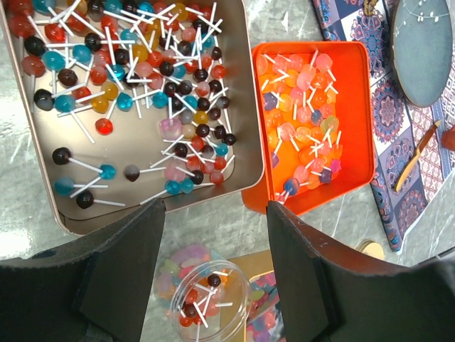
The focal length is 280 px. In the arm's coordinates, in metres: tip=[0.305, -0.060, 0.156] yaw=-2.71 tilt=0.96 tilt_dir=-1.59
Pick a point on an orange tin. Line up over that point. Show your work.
Orange tin: at (355, 107)
Going straight down, the gripper lands at: (143, 183)
Error right in the image ≈ 0.277 m
Error up in the image ≈ 0.098 m
Image right, in the arm's axes = (cos(yaw), sin(yaw)) = (cos(-2.71), sin(-2.71)) = (-0.908, -0.418)
Image up, in the arm's axes = (-sin(yaw), cos(yaw)) = (0.418, -0.908)
Move = error right × image right + error up × image up = 0.277 × (-0.908, -0.418) + 0.098 × (0.418, -0.908) = (-0.211, -0.205) m
Goal = tip + move = (0.305, -0.060) + (-0.211, -0.205) = (0.094, -0.265) m
Length of the move = √((-0.211)² + (-0.205)²) = 0.294 m
Already lined up (within 0.02 m)? 0.294 ≥ 0.02, so no
